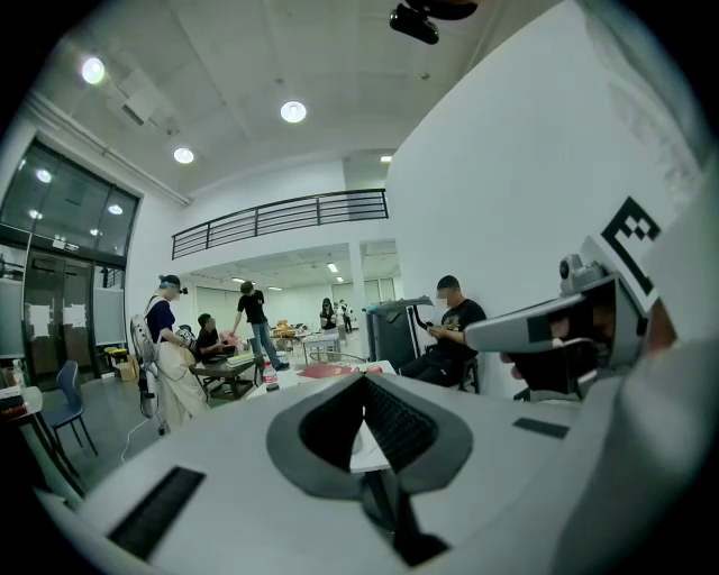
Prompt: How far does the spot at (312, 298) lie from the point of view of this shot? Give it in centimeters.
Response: Somewhere near 654.2 centimeters.

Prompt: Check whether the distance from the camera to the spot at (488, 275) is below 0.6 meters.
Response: No.

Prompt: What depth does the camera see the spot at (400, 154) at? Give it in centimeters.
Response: I'd estimate 234.1 centimeters.

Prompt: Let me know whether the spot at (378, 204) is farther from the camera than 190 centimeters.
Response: Yes.

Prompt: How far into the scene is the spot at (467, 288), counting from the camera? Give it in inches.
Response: Estimated at 53.1 inches.

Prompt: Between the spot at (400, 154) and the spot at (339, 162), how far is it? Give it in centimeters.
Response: Close to 217.1 centimeters.

